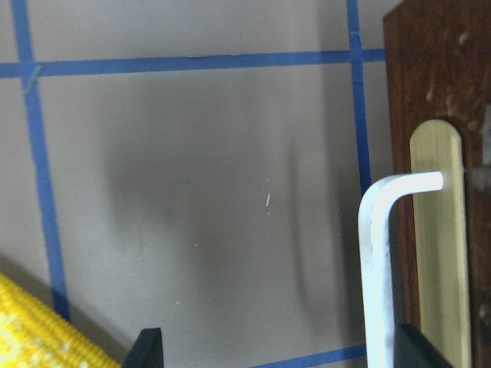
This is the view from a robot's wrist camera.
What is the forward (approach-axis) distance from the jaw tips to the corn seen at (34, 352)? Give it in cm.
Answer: 6.0 cm or so.
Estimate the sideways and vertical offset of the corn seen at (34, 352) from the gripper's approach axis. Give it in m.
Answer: It's 0.138 m to the left and 0.042 m down.
